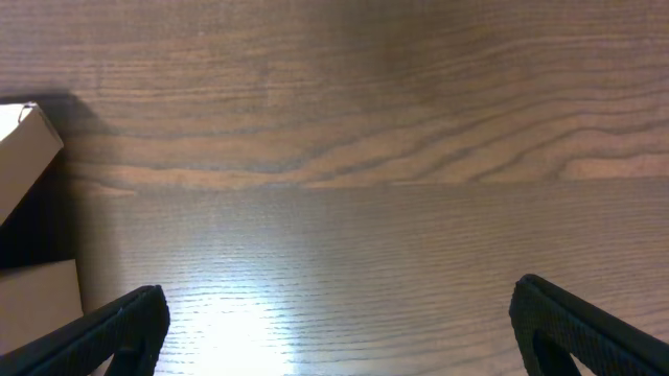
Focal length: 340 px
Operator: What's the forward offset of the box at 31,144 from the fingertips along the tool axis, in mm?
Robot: approximately 172 millimetres
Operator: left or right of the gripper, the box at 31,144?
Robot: left
